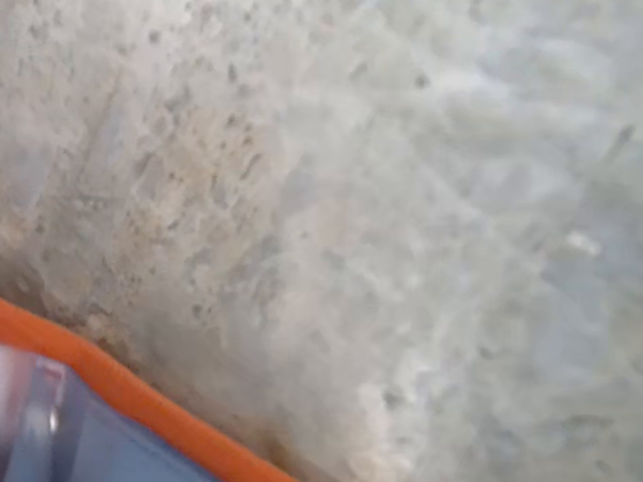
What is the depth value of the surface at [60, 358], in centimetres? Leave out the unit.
9.1
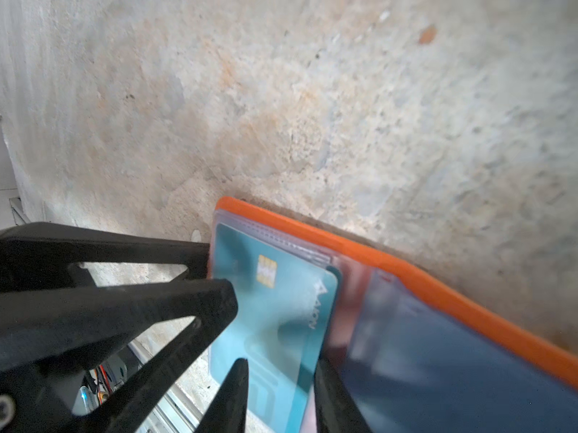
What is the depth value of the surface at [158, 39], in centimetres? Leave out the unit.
11.7
